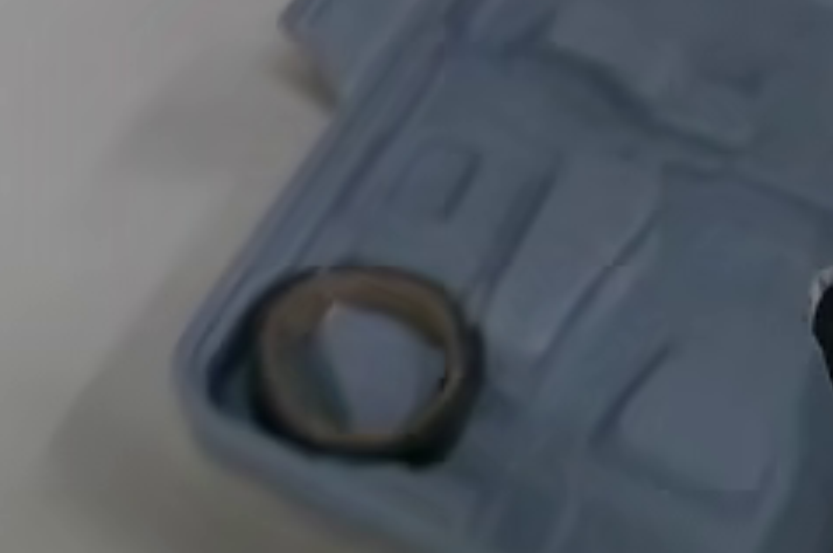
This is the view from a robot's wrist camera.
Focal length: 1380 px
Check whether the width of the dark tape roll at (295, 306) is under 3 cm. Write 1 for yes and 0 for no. 0
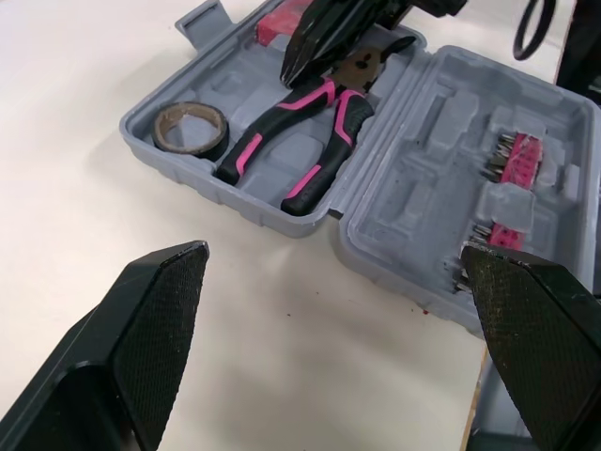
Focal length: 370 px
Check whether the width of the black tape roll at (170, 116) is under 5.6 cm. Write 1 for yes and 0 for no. 1
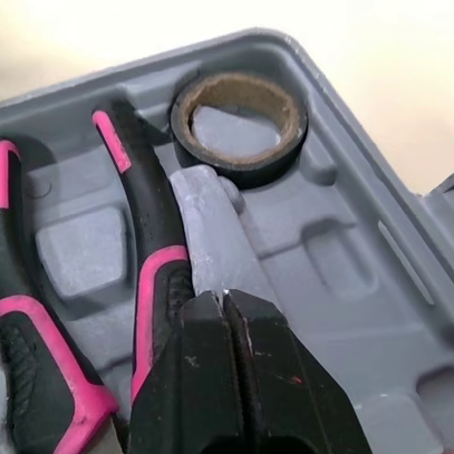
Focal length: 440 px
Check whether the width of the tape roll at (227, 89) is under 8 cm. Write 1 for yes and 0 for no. 1
